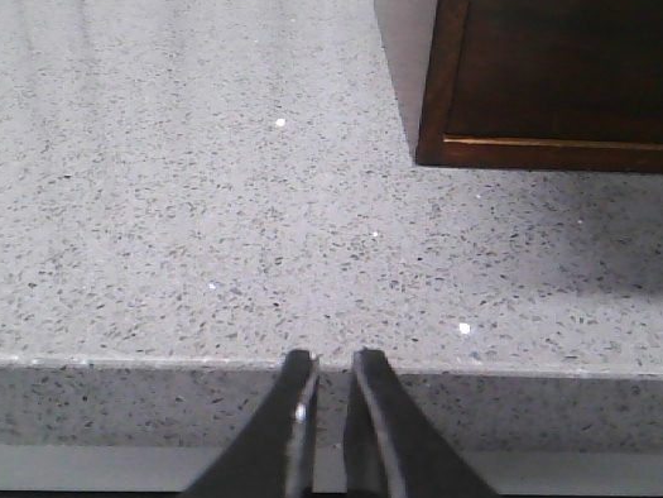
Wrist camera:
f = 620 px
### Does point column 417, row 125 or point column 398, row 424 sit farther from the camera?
point column 417, row 125

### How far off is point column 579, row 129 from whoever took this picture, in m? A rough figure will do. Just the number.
0.27

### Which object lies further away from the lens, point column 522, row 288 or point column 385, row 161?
point column 385, row 161

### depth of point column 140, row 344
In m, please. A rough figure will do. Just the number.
0.19

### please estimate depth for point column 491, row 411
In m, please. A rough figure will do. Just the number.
0.19

